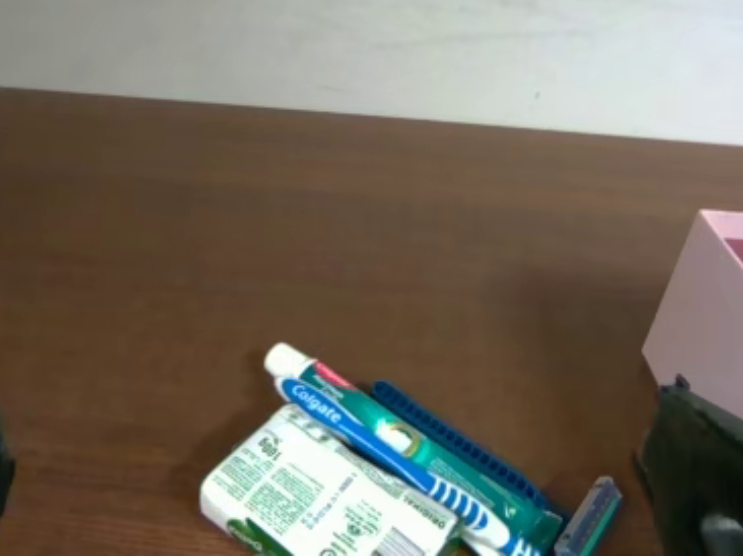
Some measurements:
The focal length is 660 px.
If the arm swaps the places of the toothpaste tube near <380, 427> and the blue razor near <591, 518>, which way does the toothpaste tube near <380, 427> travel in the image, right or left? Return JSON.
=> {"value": "right"}
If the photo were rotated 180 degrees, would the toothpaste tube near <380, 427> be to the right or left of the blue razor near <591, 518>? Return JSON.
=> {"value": "right"}
